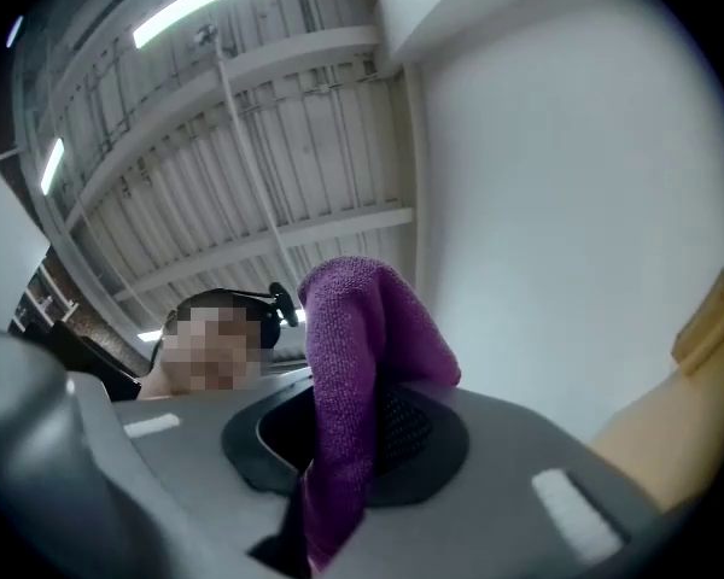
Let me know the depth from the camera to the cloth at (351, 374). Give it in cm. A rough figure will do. 7 centimeters
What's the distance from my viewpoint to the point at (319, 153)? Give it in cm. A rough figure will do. 133 centimeters
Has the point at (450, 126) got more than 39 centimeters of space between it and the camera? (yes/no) yes
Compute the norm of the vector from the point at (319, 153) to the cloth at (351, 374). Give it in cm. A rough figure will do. 179 centimeters
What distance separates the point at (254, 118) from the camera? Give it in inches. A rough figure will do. 40 inches
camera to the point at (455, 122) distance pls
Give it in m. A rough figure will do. 0.76 meters
